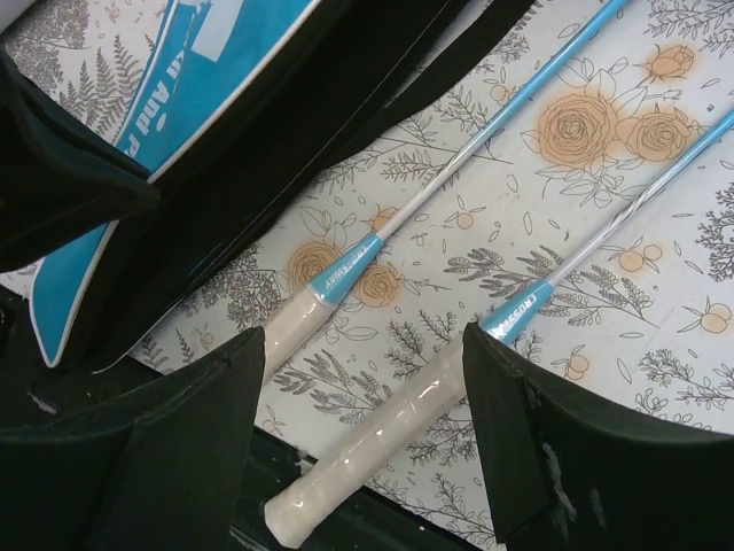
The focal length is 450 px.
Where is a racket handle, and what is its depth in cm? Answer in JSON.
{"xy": [427, 395], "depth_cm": 23.8}
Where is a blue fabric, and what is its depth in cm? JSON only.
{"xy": [215, 40], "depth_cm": 23.8}
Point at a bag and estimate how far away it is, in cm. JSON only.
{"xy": [319, 96], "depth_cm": 27.9}
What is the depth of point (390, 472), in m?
0.26
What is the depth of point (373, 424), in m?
0.25
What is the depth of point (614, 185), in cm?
23.8
